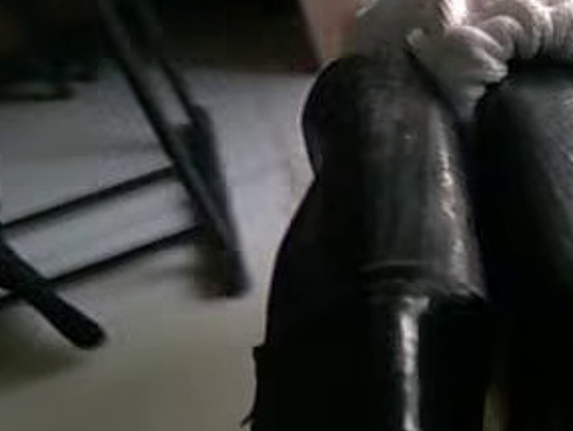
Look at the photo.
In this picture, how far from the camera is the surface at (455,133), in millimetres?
72 mm
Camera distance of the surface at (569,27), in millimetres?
79 mm
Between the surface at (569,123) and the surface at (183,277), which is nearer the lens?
The surface at (569,123)
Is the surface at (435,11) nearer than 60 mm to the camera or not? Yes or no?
No
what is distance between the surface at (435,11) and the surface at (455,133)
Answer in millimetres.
15 mm
